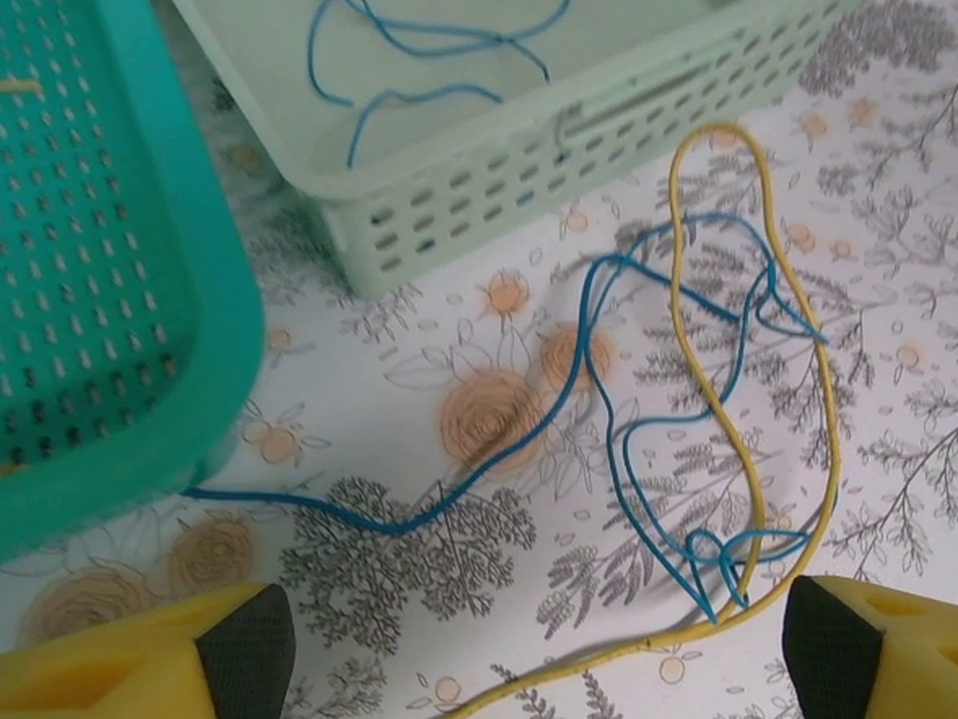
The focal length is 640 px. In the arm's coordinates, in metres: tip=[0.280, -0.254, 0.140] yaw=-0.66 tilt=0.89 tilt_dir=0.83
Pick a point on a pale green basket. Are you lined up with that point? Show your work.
Pale green basket: at (653, 62)
Going straight down, the gripper lands at: (504, 643)
Gap right in the image: about 0.044 m
Gap up in the image: about 0.166 m
Image right, in the arm's axes = (cos(yaw), sin(yaw)) = (cos(-0.66), sin(-0.66)) = (0.790, -0.613)
Image up, in the arm's axes = (-sin(yaw), cos(yaw)) = (0.613, 0.790)
Move = gap right * image right + gap up * image up = 0.044 * (0.790, -0.613) + 0.166 * (0.613, 0.790) = (0.137, 0.104) m
Target = tip + move = (0.280, -0.254) + (0.137, 0.104) = (0.417, -0.150) m
Length of the move = sqrt(0.137^2 + 0.104^2) = 0.172 m
Lined up (within 0.02 m)? 0.172 >= 0.02, so no
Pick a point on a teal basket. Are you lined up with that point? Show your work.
Teal basket: at (132, 318)
Going straight down, the gripper lands at: (504, 643)
Gap right in the image: about -0.142 m
Gap up in the image: about 0.115 m
Image right, in the arm's axes = (cos(yaw), sin(yaw)) = (cos(-0.66), sin(-0.66)) = (0.790, -0.613)
Image up, in the arm's axes = (-sin(yaw), cos(yaw)) = (0.613, 0.790)
Move = gap right * image right + gap up * image up = -0.142 * (0.790, -0.613) + 0.115 * (0.613, 0.790) = (-0.042, 0.178) m
Target = tip + move = (0.280, -0.254) + (-0.042, 0.178) = (0.238, -0.076) m
Length of the move = sqrt((-0.042)^2 + 0.178^2) = 0.183 m
Lined up (within 0.02 m)? 0.183 >= 0.02, so no
